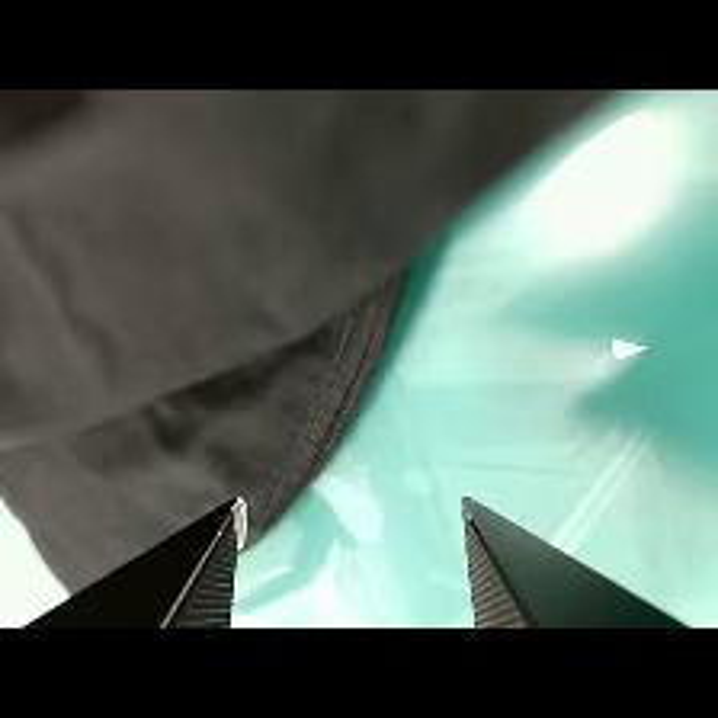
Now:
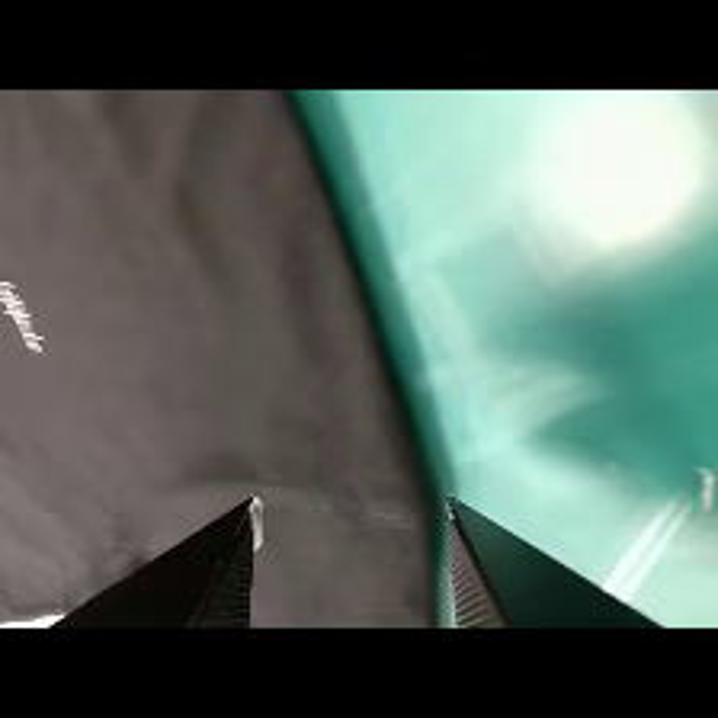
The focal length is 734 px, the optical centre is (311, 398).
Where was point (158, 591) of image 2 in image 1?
on the gripper
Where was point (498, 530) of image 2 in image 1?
on the gripper
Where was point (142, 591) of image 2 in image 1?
on the gripper
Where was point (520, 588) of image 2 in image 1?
on the gripper
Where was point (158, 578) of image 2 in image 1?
on the gripper
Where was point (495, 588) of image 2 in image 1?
on the gripper
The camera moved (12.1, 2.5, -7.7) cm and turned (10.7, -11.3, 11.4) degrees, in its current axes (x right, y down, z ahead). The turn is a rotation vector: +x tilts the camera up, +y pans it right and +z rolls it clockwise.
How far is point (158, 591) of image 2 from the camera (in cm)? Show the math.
In image 1: it moves with the camera, so can't triangulate
Depth ~ 12.0 cm
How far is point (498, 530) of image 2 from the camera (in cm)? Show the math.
In image 1: it moves with the camera, so can't triangulate
Depth ~ 14.3 cm
